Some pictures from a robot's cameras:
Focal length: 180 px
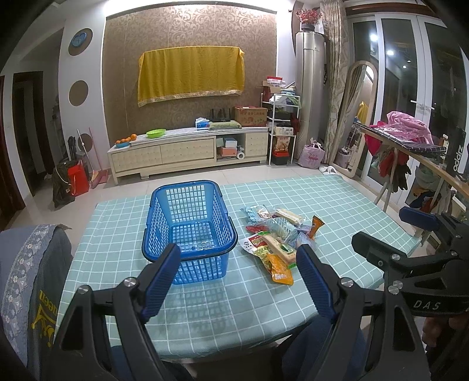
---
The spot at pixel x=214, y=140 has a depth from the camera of 1.65m.
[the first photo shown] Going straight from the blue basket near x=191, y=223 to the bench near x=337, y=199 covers 0.53m.
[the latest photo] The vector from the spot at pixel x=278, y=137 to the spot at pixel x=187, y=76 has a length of 1.14m.
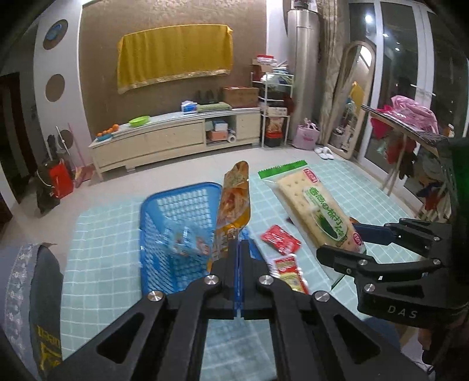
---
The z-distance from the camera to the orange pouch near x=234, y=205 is 0.15m.
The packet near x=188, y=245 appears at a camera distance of 0.32m.
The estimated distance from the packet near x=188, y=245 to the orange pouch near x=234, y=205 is 0.22m.
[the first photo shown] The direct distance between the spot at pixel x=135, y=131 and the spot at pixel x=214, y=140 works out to 0.89m.
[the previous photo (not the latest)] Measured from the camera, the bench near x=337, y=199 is 0.62m away.
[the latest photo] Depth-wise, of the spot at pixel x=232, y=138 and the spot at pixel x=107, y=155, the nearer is the spot at pixel x=107, y=155.
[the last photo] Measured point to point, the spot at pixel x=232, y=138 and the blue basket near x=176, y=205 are 1.43m apart.
